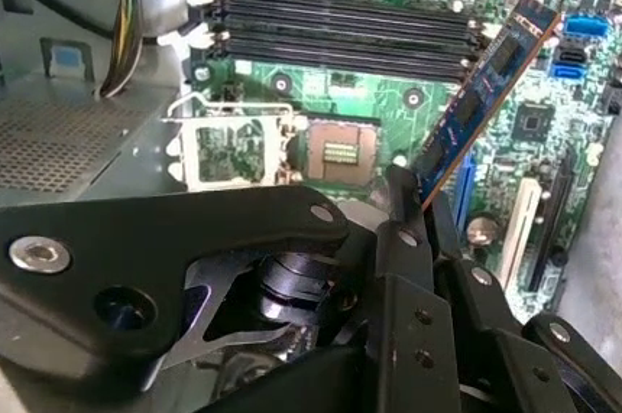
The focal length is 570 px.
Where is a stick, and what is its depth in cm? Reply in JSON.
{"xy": [489, 96], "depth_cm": 14.5}
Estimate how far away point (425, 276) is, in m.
0.115
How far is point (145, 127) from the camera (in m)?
0.280
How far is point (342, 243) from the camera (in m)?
0.118
